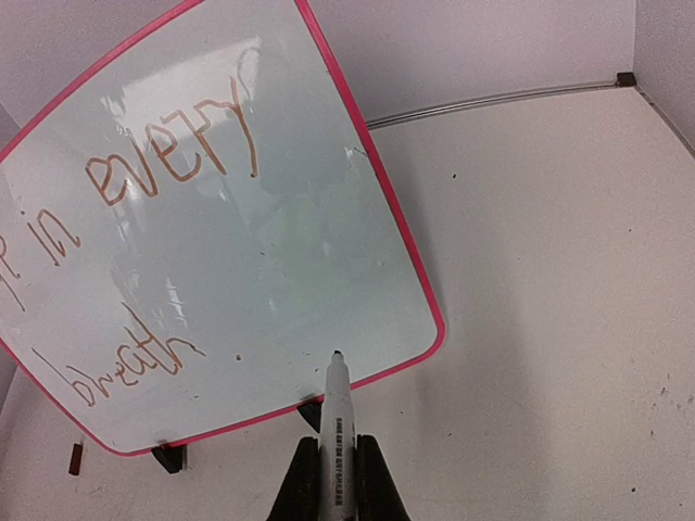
> Assess if the whiteboard at (282, 270) is at a larger distance from the camera than the marker at (338, 430). Return a boolean.
True
> Give me the direct distance from the marker at (338, 430) to the whiteboard at (282, 270). Give it in metres.
About 0.127 meters
> How far does the surface at (294, 327) lie from the point of view of this shot (metres)?
About 0.233 meters
> Can you tell how far the surface at (287, 493) is from the camera (metres)?
About 0.067 meters
> What margin of depth does the surface at (43, 75) have over the surface at (199, 435) (metres)?
About 0.211 meters
> Camera distance of the surface at (399, 422) (metres)?
About 0.264 meters
